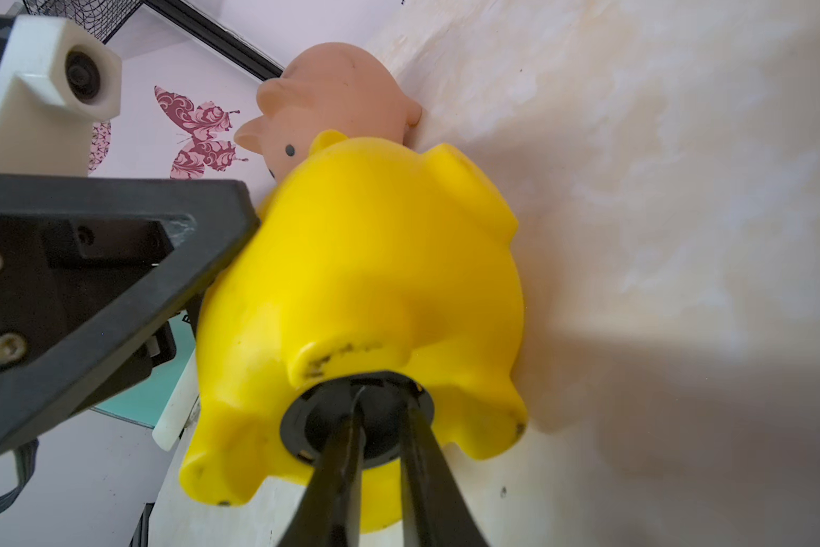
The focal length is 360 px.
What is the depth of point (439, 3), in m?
0.37
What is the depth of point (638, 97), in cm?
13.2
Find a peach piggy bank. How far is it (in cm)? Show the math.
Position in the image: (337, 90)
Edge pixels: (270, 171), (383, 66)
Size in pixels = sqrt((383 - 270)^2 + (171 - 66)^2) = 154 px
Actual size: about 10.8 cm
Depth = focal length * actual size / size in pixels = 360 * 10.8 / 154 = 25.2 cm
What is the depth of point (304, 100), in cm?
23.0
